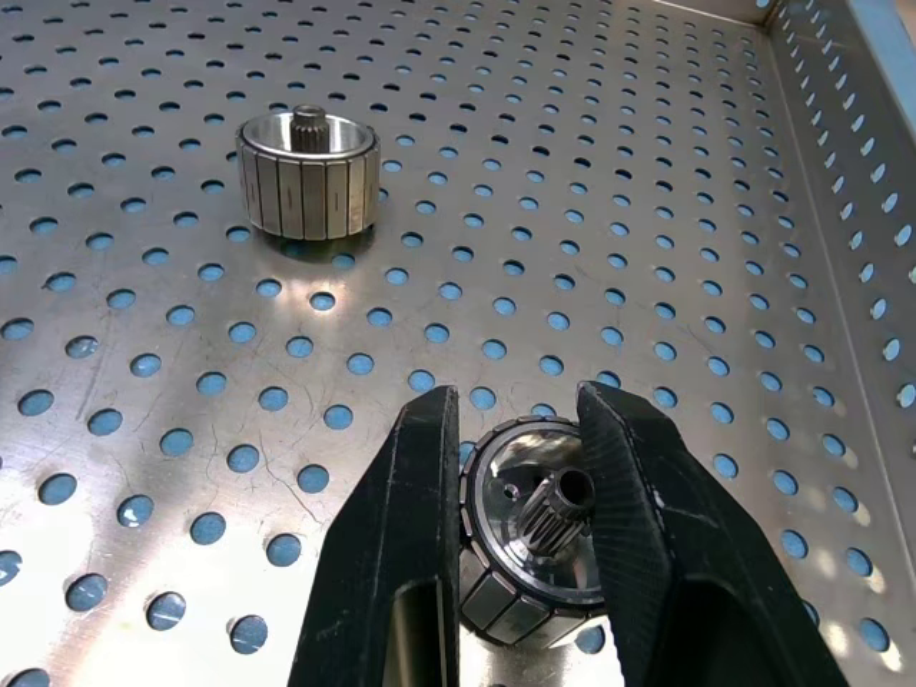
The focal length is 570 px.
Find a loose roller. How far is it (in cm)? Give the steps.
Location: (305, 173)
Endpoints: (239, 173), (378, 173)
Size in pixels = 378 - 239 = 139 px
Physical size ~ 3.7 cm
Depth = focal length * physical size / size in pixels = 570 * 3.7 / 139 = 15.2 cm
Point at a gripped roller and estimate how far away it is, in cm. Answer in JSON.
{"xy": [534, 536], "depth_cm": 8.7}
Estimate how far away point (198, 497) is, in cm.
11.7
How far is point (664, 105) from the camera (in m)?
0.238
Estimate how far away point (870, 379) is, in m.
0.157
